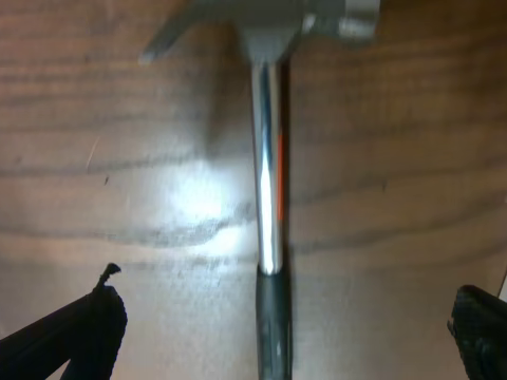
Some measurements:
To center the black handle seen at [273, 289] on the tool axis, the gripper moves 0.5 cm left and 2.7 cm down.
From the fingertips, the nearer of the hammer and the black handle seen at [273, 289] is the black handle.
